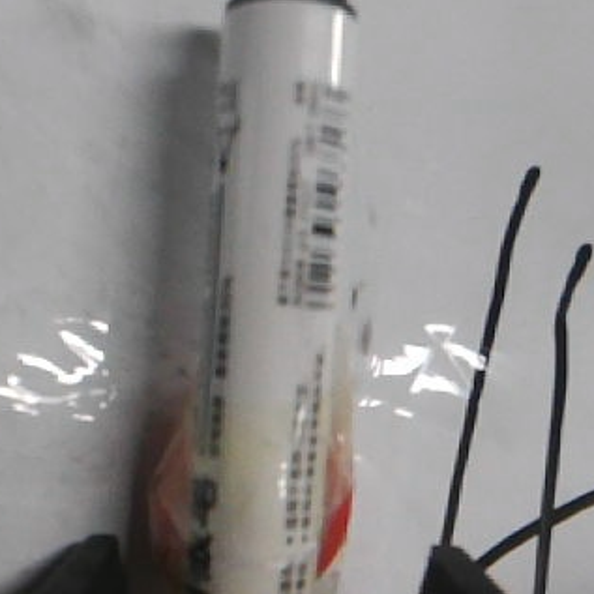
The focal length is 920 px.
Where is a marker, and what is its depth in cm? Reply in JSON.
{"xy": [282, 280], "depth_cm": 10.4}
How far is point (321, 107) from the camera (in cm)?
10.4
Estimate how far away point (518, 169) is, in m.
0.15
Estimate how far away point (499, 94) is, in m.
0.14
